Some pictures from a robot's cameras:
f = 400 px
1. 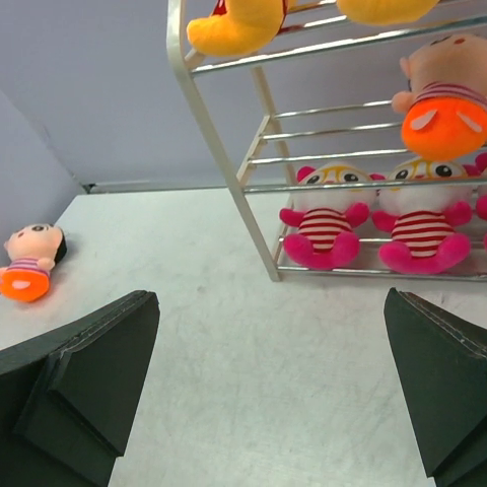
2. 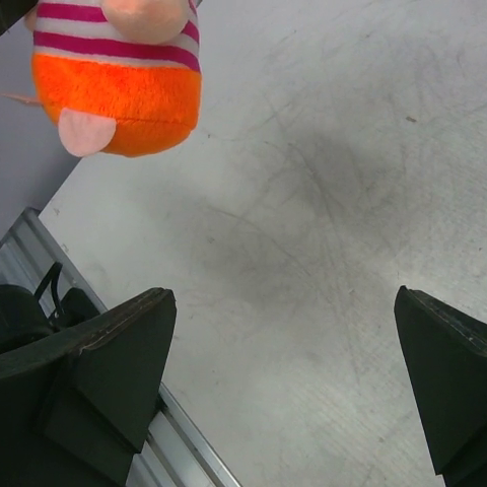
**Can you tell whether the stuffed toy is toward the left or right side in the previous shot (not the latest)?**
Right.

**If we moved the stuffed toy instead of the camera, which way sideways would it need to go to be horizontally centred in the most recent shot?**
Right.

